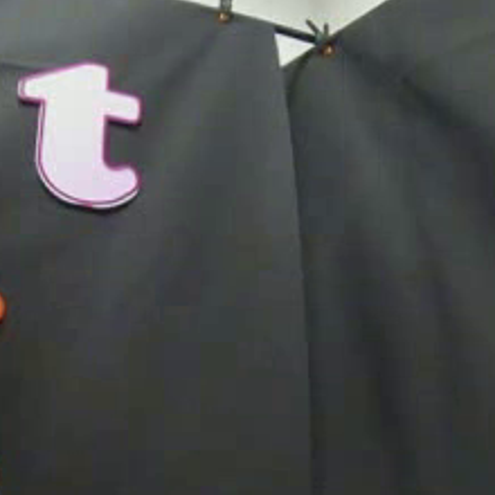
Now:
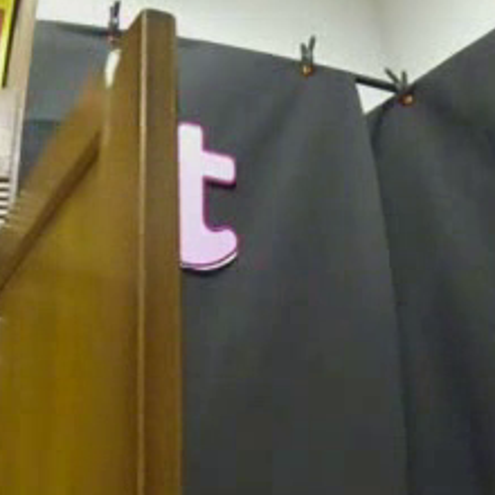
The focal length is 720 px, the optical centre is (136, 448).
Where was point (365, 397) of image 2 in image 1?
[267, 344]
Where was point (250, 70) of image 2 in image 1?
[164, 16]
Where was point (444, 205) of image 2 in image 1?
[357, 152]
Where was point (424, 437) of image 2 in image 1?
[328, 387]
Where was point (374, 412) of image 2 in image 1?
[276, 361]
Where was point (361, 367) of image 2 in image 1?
[263, 314]
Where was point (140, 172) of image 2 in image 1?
moved
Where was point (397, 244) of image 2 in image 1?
[307, 191]
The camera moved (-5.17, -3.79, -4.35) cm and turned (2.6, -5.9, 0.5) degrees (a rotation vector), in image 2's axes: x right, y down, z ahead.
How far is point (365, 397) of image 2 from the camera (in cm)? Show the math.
In image 1: (267, 344)
Lens distortion: too large to triangulate
Depth ≈ 101.4 cm
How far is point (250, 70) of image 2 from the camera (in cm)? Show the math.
In image 1: (164, 16)
Lens distortion: too large to triangulate
Depth ≈ 111.5 cm
